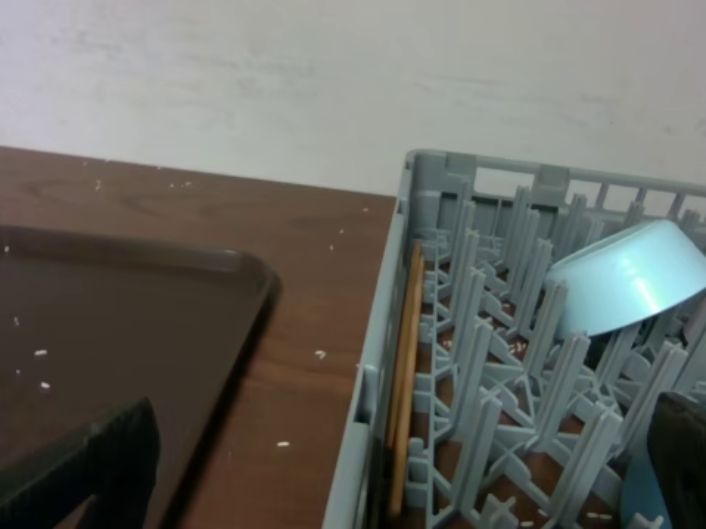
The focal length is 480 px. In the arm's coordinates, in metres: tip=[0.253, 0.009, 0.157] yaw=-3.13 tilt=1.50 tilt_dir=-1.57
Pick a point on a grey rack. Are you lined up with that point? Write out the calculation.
Grey rack: at (494, 239)
Spot straight below the gripper: below the picture
Gap right in the picture ~ 0.101 m
Gap up in the picture ~ 0.387 m
Picture right, in the arm's axes = (cos(yaw), sin(yaw)) = (cos(-3.13), sin(-3.13)) = (-1.000, -0.012)
Picture up, in the arm's axes = (-sin(yaw), cos(yaw)) = (0.012, -1.000)
Move = gap right * picture right + gap up * picture up = 0.101 * (-1.000, -0.012) + 0.387 * (0.012, -1.000) = (-0.096, -0.388) m
Target = tip + move = (0.253, 0.009) + (-0.096, -0.388) = (0.157, -0.379) m
Length of the move = sqrt((-0.096)**2 + (-0.388)**2) = 0.400 m
Lined up (within 0.02 m)? 0.400 >= 0.02, so no
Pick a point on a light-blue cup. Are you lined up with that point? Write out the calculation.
Light-blue cup: at (638, 271)
Spot straight below the gripper: below the picture
Gap right in the picture ~ 0.149 m
Gap up in the picture ~ 0.193 m
Picture right, in the arm's axes = (cos(yaw), sin(yaw)) = (cos(-3.13), sin(-3.13)) = (-1.000, -0.012)
Picture up, in the arm's axes = (-sin(yaw), cos(yaw)) = (0.012, -1.000)
Move = gap right * picture right + gap up * picture up = 0.149 * (-1.000, -0.012) + 0.193 * (0.012, -1.000) = (-0.147, -0.195) m
Target = tip + move = (0.253, 0.009) + (-0.147, -0.195) = (0.106, -0.186) m
Length of the move = sqrt((-0.147)**2 + (-0.195)**2) = 0.244 m
Lined up (within 0.02 m)? 0.244 >= 0.02, so no
